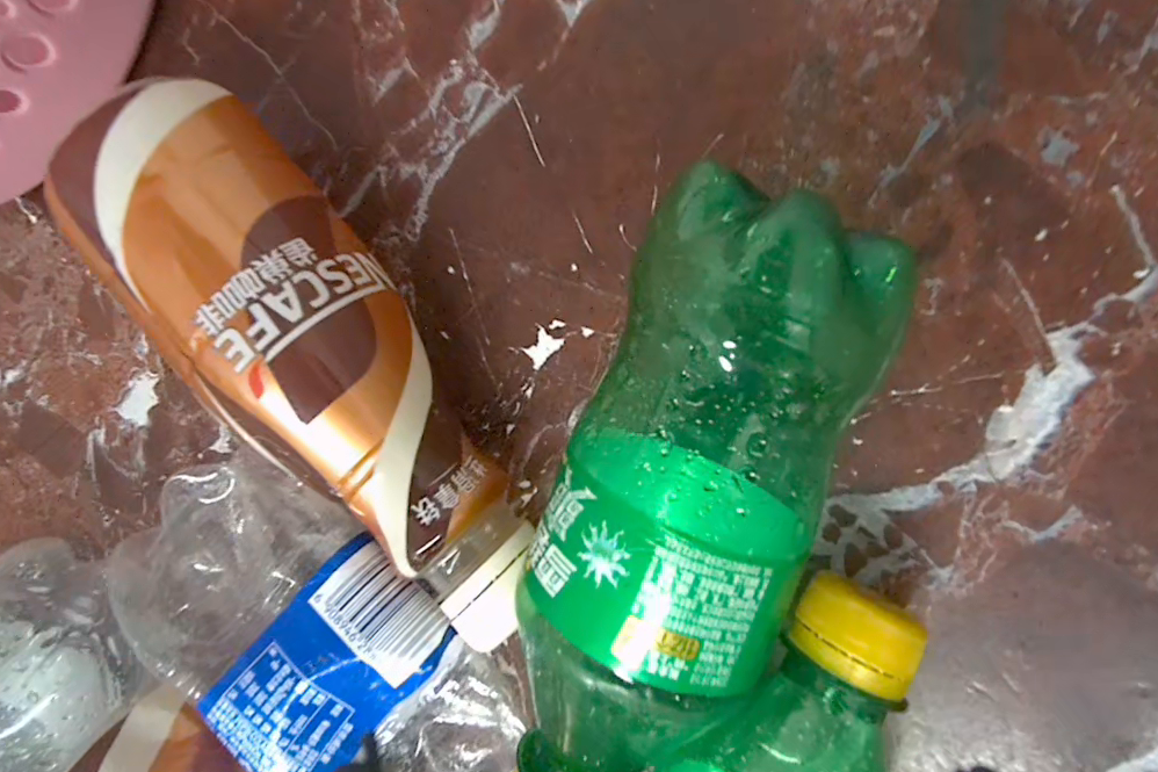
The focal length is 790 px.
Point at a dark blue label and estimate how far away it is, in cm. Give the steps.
Position in the image: (301, 699)
Endpoints: (272, 622), (377, 725)
Apparent size = √((377 − 272)² + (725 − 622)²) = 147 px
Actual size ≈ 3.8 cm
Depth = focal length × actual size ÷ apparent size = 790 × 3.8 ÷ 147 = 20.4 cm
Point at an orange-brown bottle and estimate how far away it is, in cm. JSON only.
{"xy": [238, 268], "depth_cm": 19.3}
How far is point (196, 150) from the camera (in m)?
0.20
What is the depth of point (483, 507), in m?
0.21
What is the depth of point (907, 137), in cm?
20.1
